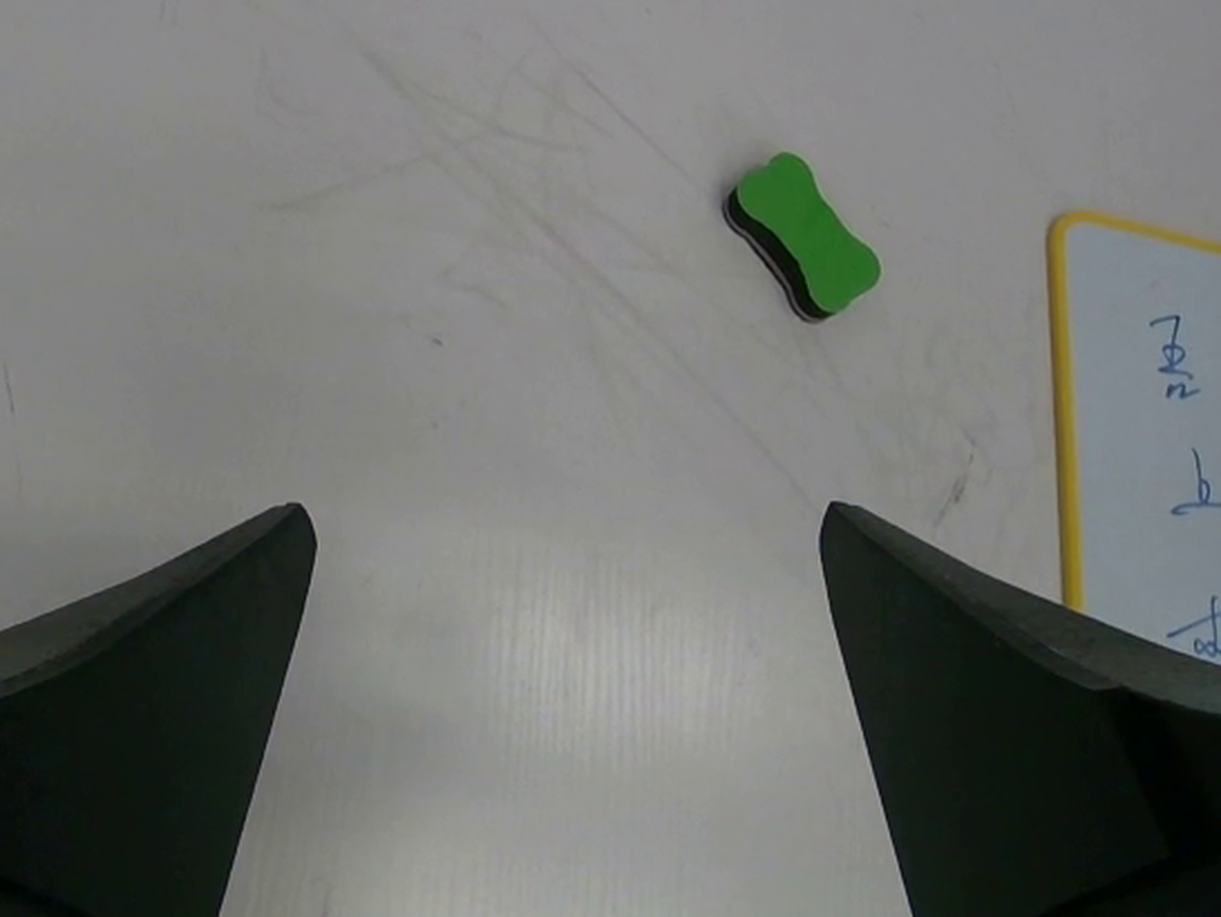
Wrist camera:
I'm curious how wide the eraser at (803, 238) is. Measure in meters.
0.038 meters.
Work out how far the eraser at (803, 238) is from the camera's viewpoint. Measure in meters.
0.382 meters.
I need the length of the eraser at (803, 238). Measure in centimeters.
7.1 centimeters.
